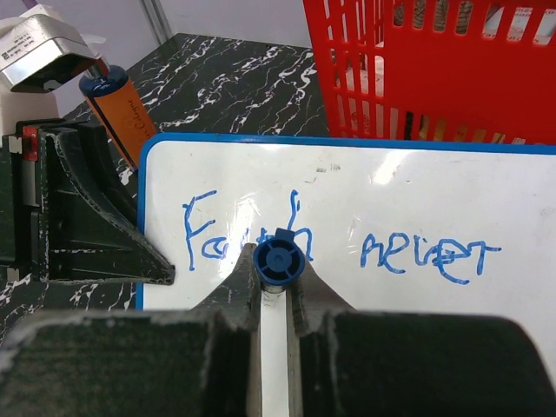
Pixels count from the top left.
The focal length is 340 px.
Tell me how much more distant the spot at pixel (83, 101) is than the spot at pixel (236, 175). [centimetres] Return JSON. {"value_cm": 39.9}
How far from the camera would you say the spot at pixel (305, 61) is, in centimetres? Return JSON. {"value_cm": 62.0}
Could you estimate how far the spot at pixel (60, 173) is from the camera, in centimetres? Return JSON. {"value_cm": 20.6}
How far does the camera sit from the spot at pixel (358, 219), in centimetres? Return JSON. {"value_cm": 23.0}
